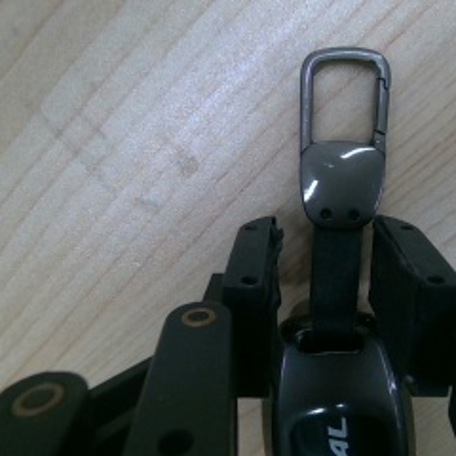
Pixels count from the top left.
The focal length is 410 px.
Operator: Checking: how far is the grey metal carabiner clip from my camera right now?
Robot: about 3.9 inches
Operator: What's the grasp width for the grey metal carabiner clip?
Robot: about 0.8 inches
